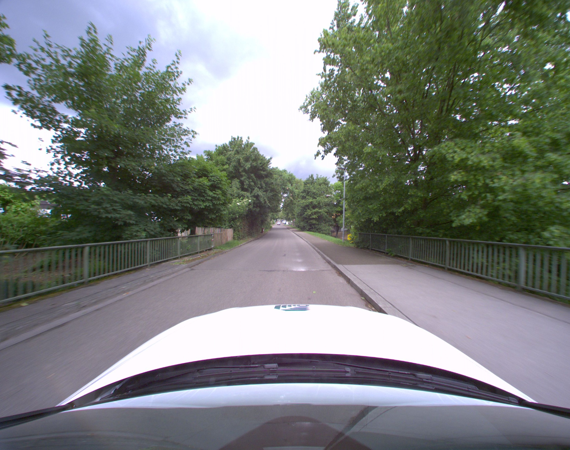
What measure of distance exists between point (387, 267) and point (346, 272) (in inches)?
66.7

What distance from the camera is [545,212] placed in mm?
5416

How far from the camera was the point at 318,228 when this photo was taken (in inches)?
1726

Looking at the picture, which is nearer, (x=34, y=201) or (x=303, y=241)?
(x=34, y=201)

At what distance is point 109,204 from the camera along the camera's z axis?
302 inches

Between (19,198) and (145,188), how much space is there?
14.5ft

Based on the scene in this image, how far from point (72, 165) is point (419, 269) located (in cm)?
1275

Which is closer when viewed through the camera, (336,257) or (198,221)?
(336,257)

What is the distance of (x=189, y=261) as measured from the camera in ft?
28.5

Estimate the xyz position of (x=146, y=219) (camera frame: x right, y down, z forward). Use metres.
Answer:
(-6.13, -0.17, 9.15)

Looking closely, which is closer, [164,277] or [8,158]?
[8,158]

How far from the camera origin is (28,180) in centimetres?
425

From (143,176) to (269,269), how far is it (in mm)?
7232

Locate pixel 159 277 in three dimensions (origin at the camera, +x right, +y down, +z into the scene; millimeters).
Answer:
(-3791, 1552, 6247)

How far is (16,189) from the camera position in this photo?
3933 mm

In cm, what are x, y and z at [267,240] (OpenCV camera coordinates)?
(-246, 186, 2474)

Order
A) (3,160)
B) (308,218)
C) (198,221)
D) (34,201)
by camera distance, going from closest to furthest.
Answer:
(3,160), (34,201), (198,221), (308,218)

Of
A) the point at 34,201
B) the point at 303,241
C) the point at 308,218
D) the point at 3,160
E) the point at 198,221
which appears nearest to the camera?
the point at 3,160

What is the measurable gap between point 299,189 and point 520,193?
62.1m

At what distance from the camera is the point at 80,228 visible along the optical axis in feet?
26.9

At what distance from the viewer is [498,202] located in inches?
188

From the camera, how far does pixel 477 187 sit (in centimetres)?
569

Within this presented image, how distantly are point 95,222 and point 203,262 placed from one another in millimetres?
4637
